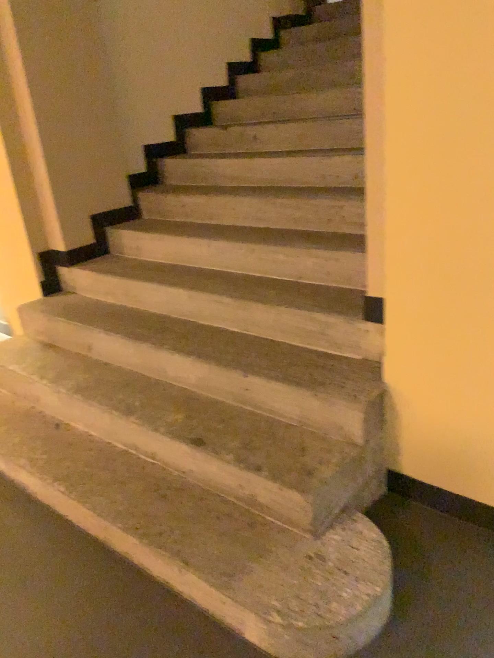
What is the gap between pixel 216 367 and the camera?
215cm

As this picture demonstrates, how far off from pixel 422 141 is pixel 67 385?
1792 millimetres

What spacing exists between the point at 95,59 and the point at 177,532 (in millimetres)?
2617

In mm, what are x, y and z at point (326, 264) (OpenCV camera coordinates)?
(346, -244, 2338)

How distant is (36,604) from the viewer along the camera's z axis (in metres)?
1.71

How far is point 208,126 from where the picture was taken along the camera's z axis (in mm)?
3811

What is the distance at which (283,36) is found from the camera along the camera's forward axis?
444cm

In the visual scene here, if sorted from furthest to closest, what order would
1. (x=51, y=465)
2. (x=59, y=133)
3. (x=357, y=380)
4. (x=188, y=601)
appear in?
1. (x=59, y=133)
2. (x=51, y=465)
3. (x=357, y=380)
4. (x=188, y=601)

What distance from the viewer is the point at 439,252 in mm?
1578

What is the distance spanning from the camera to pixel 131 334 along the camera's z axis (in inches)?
99.1

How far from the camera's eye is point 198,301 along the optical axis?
2.51 m

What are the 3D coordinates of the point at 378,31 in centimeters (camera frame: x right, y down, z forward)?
(36, -79, 149)

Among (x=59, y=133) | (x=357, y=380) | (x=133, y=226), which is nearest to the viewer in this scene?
(x=357, y=380)

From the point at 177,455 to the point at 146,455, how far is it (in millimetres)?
206

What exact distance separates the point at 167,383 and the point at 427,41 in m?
1.58

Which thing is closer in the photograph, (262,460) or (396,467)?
(262,460)

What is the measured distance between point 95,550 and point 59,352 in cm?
119

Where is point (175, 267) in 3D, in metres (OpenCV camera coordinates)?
(-0.37, -0.29, 2.87)

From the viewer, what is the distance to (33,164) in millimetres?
2979

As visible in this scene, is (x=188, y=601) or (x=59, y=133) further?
(x=59, y=133)

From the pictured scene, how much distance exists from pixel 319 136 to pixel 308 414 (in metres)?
1.87

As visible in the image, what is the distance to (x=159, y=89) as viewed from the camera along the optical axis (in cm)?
362

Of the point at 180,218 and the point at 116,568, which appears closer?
the point at 116,568
